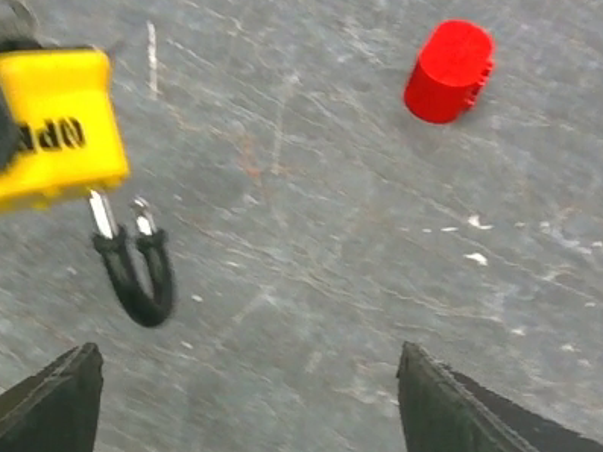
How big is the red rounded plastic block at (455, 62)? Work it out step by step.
Physical span ≈ 6.7 cm
Opposite edges: (427, 120), (474, 25)
Apparent span = √((474 - 427)² + (120 - 25)²) = 106 px
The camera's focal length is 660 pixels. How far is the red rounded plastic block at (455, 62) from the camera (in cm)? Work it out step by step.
Distance = focal length · physical span / apparent span = 660 · 6.7 / 106 = 41.7 cm
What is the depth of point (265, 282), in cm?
33.6
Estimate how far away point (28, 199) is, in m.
0.164
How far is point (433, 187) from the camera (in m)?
0.381
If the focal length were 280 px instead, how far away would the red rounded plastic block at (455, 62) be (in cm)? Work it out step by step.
Distance = focal length · physical span / apparent span = 280 · 6.7 / 106 = 17.7 cm
